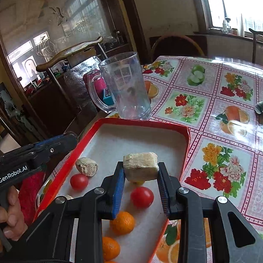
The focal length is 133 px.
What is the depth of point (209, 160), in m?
0.20
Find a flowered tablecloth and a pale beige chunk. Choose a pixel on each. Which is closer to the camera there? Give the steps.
Flowered tablecloth: pixel (222, 112), depth ≈ 25.5 cm
Pale beige chunk: pixel (141, 166), depth ≈ 10.5 cm
Compare the depths: 10.5 < 25.5
Closer: pale beige chunk
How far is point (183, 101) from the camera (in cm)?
31.2
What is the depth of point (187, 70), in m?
0.35
